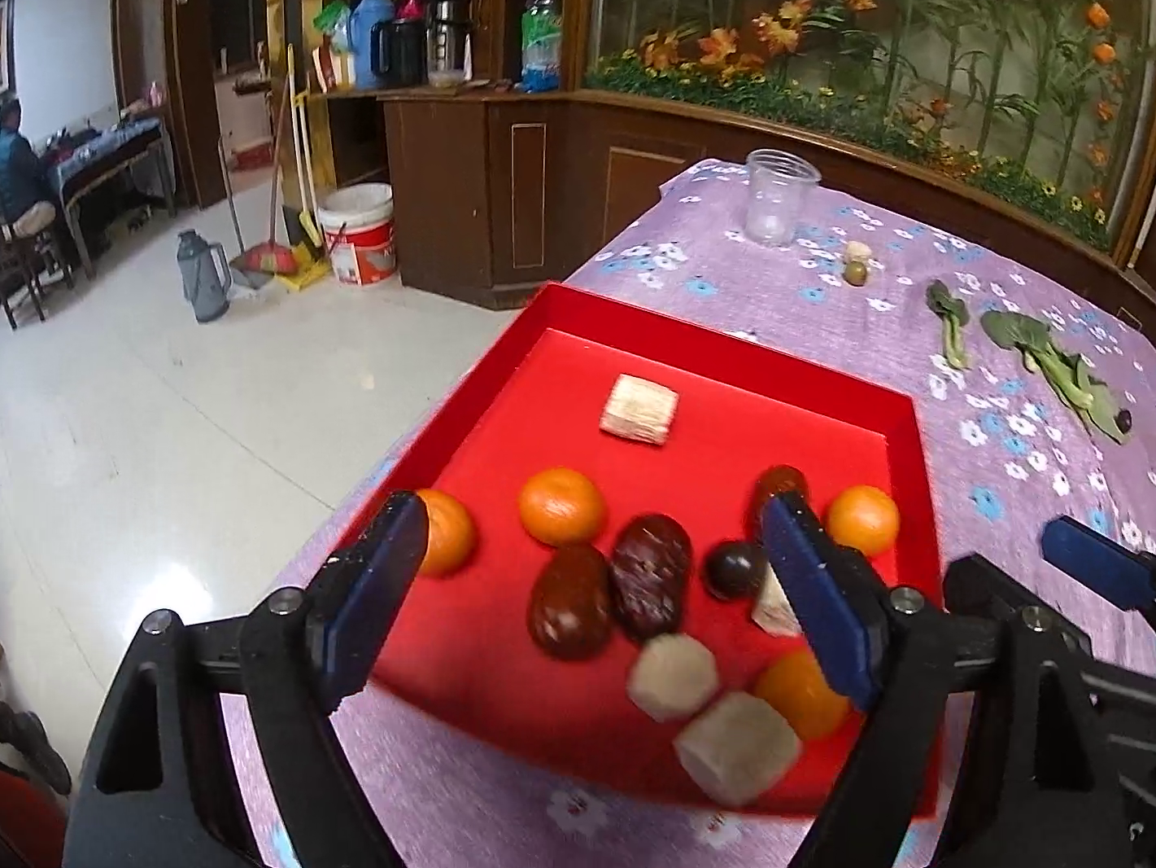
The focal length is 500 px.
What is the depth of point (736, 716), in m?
0.13
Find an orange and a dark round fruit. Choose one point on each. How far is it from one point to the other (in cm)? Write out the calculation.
Orange: pixel (560, 504), depth: about 18.7 cm
Dark round fruit: pixel (736, 563), depth: about 17.7 cm
Gap across the image: about 7.2 cm
Depth gap = 18.7 - 17.7 = 1.0 cm
Distance = sqrt(gap across the image^2 + depth gap^2) = sqrt(7.2^2 + 1.0^2) = 7.3 cm
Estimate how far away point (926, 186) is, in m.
1.05
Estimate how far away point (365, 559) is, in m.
0.08
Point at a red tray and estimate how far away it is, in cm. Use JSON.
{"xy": [460, 655], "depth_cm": 15.7}
